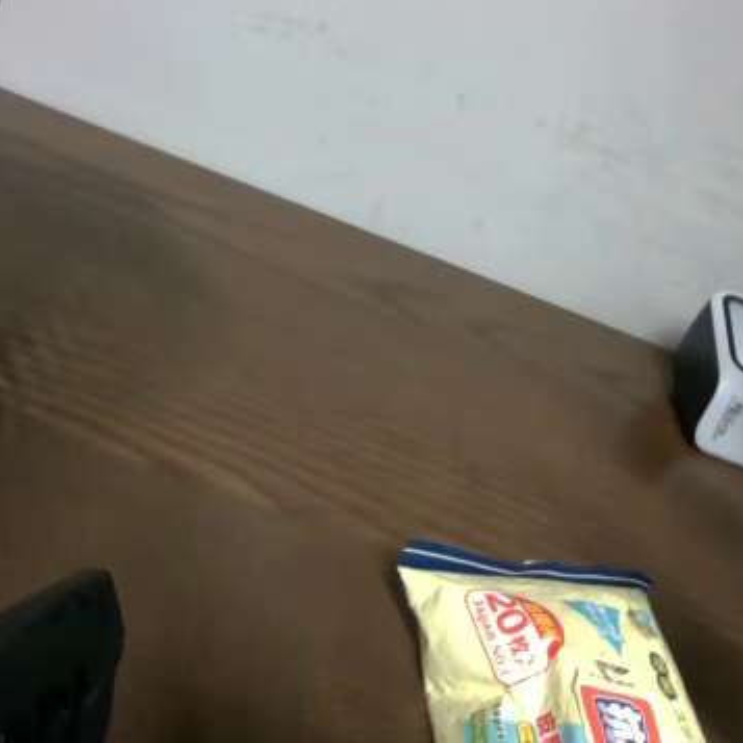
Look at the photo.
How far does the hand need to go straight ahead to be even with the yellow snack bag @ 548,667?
107 millimeters
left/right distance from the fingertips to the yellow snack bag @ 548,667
Right: 43 millimeters
